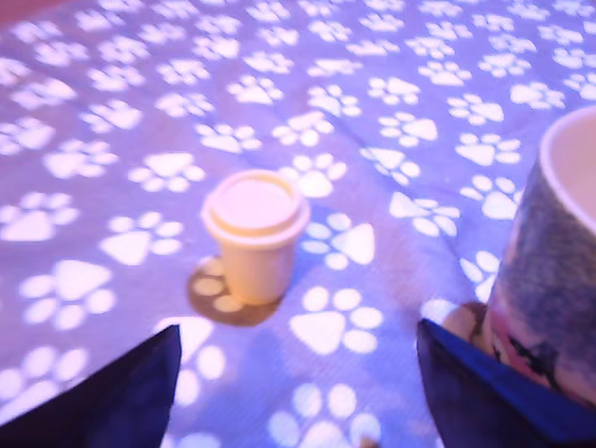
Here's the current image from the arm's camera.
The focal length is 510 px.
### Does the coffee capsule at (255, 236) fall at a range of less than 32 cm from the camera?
yes

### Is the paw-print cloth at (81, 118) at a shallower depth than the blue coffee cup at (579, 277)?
no

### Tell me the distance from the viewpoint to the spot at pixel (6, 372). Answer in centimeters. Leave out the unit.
16.4

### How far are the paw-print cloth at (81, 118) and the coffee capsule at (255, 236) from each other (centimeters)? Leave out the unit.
17.0

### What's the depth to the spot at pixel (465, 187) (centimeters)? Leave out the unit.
24.8

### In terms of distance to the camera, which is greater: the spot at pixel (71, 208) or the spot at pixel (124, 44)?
spot at pixel (124, 44)

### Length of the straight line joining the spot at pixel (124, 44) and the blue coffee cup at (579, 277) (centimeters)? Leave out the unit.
32.3

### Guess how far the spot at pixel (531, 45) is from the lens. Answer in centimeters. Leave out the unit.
37.4

